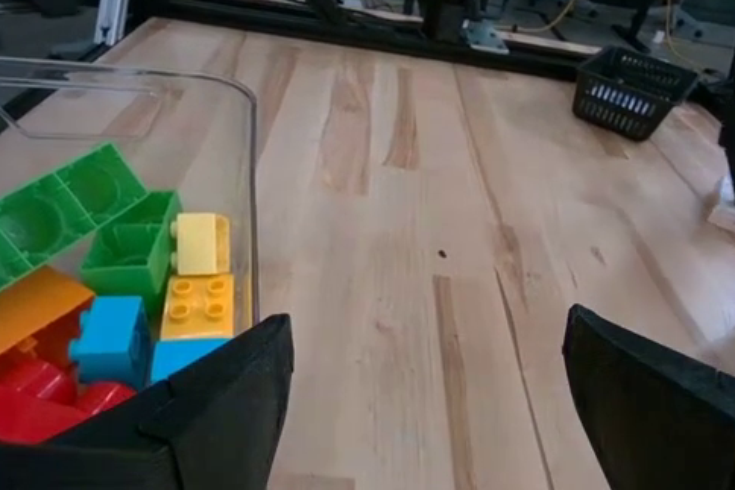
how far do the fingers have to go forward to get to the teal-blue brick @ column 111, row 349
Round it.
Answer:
8 centimetres
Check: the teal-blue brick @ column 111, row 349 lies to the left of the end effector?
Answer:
yes
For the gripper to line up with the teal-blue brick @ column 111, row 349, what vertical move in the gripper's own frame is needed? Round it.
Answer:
down 5 centimetres
